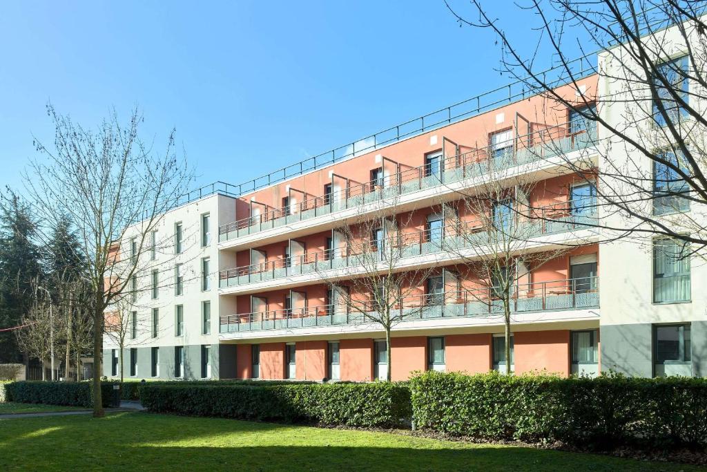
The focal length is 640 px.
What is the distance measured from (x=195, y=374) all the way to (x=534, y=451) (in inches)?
1333

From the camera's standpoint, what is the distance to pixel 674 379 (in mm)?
11430

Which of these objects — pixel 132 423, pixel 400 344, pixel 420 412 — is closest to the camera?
pixel 420 412

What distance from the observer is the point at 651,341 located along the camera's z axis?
20938 mm

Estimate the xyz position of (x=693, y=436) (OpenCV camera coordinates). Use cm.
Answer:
(579, 341, 1096)

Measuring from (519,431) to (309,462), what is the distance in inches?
180

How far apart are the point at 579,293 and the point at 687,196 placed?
18.0 meters

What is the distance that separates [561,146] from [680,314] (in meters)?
7.37

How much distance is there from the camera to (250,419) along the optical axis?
18.8 meters

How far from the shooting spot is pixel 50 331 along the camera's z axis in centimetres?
3838

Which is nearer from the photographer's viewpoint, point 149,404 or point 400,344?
point 149,404

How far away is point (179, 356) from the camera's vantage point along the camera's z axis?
44.8m

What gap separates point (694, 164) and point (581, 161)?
1.60 meters

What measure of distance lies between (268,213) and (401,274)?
12769mm

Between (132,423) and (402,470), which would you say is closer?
(402,470)

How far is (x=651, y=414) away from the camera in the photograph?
11344 mm

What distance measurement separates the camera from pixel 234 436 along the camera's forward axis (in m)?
14.9

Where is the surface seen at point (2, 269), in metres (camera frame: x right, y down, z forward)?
(-30.07, 2.90, 55.16)

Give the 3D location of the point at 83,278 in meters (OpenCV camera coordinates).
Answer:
(-9.09, 1.42, 21.70)

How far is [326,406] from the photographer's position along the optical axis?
16.6 meters

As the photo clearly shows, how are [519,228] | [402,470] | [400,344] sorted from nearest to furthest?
1. [402,470]
2. [519,228]
3. [400,344]

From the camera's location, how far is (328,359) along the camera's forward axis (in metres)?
35.9
